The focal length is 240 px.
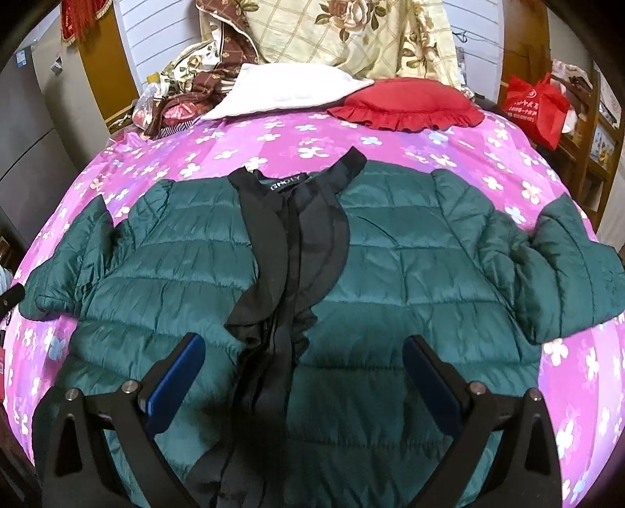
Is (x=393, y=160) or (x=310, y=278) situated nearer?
(x=310, y=278)

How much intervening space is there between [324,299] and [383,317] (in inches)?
1.77

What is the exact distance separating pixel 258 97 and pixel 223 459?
2.169ft

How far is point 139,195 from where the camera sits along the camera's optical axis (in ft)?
1.190

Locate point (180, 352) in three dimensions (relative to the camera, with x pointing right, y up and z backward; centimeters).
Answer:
(-5.2, -3.7, -8.9)

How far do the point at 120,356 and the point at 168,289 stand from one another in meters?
0.077

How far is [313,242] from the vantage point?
0.201 metres

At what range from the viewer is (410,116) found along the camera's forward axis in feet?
1.228

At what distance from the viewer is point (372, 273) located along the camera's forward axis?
183 millimetres

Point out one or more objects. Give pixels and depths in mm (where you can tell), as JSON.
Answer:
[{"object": "dark green quilted jacket", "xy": [390, 266], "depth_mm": 185}, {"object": "red frilled cushion", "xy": [406, 102], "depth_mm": 379}, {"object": "pink flowered bedspread", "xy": [312, 136], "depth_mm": 393}, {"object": "white pillow", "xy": [289, 90], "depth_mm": 468}, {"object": "flowered quilt", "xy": [351, 35]}, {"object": "red bag", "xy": [538, 105]}]

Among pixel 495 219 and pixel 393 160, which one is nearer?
pixel 495 219

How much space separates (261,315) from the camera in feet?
0.527

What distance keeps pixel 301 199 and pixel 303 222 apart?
33 millimetres

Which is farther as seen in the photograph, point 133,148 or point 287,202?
point 133,148

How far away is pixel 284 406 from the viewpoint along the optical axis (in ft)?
0.408

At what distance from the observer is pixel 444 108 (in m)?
0.403

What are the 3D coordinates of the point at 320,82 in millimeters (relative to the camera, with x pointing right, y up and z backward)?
(46, 455, -459)

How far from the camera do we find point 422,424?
107 mm
